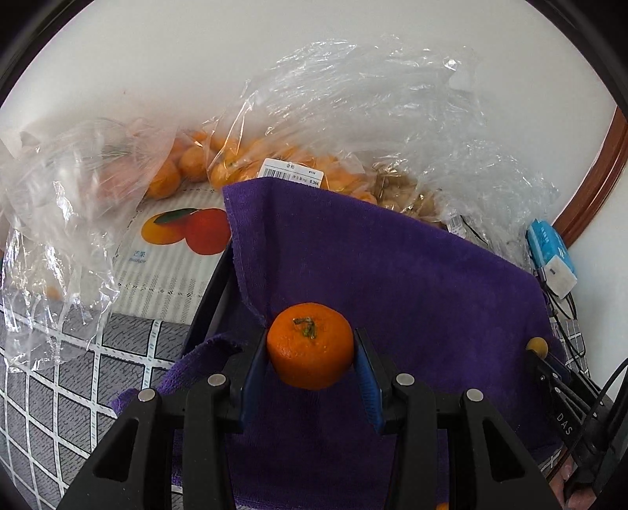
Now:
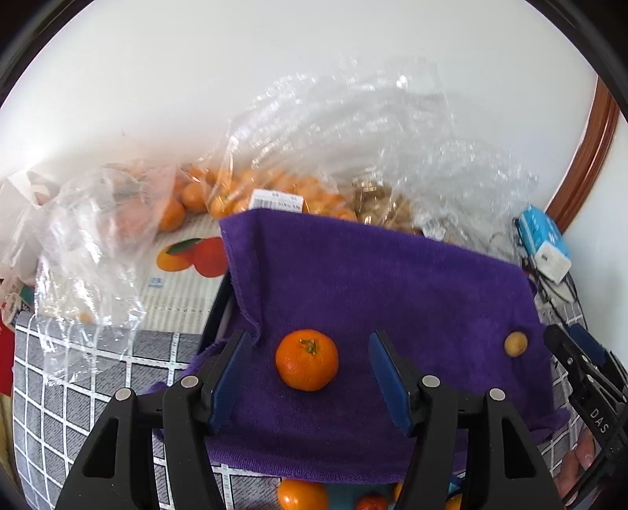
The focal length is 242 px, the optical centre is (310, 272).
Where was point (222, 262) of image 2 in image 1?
[219, 237]
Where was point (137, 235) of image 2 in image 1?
[121, 194]
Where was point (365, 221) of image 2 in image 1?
[388, 208]
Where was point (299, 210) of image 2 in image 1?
[317, 185]
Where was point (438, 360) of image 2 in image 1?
[459, 370]
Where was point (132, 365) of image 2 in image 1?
[101, 357]
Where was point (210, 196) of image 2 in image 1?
[212, 162]
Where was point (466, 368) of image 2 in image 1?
[484, 380]
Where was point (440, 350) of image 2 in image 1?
[461, 358]
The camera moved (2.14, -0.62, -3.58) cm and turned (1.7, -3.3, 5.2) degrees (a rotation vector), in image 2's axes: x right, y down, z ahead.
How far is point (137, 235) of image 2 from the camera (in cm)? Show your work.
In image 1: (121, 194)
Lens distortion: too large to triangulate
Depth ~ 17.4 cm
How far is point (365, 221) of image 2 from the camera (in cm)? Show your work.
In image 1: (388, 208)
Lens distortion: small
With the camera's turn undone = (388, 208) rotated by (-1.7, 3.3, -5.2) degrees = (397, 207)
Parallax in x = 397 - 365 = 32 px
Pixels from centre = 397 - 310 = 87 px
Depth = (focal length * move right - pixels from centre * move ahead) / parallax = (242 * 2.14 - 87 * (-3.58)) / 32 = (517.88 - (-311.46)) / 32 = 829.34 / 32 = 25.9 cm
